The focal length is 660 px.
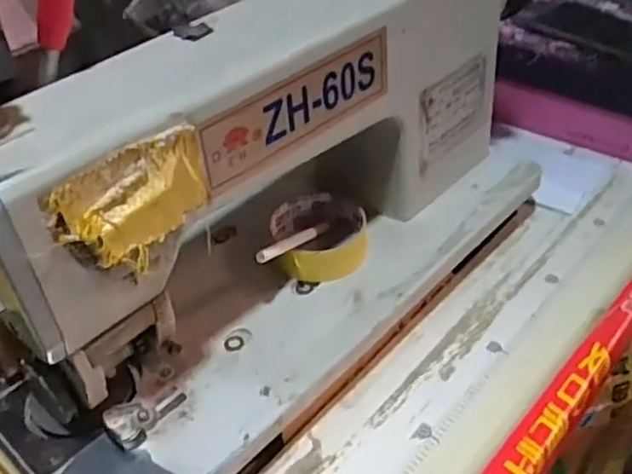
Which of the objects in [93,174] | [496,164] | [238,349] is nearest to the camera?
[93,174]

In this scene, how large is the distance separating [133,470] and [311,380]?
12.7cm

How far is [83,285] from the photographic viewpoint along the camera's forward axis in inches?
13.89

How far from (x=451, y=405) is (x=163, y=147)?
0.29 m

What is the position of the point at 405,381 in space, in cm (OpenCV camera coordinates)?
(7.0, 11.2, 51.7)

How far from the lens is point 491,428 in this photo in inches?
18.66

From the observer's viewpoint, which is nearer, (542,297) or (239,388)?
(239,388)

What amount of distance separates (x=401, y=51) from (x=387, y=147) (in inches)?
3.35

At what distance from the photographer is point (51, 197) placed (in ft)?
1.04

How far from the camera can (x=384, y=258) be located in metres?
0.55

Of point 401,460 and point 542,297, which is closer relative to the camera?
point 401,460

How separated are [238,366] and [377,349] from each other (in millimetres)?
129

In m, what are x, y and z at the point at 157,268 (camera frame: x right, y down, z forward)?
(-0.093, 0.018, 0.389)

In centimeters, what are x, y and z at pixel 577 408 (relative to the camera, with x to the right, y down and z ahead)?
(19.4, 12.7, 49.3)

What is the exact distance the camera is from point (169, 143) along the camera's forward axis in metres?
0.35

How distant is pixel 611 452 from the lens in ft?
2.77

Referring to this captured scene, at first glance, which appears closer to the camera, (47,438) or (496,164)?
(47,438)

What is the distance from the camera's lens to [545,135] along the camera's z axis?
775 millimetres

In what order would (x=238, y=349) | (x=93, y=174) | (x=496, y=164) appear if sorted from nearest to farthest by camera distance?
(x=93, y=174) < (x=238, y=349) < (x=496, y=164)

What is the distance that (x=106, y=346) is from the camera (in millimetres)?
404

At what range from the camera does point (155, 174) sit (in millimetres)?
350

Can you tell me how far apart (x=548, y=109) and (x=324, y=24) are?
0.43 meters

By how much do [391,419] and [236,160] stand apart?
0.743 ft
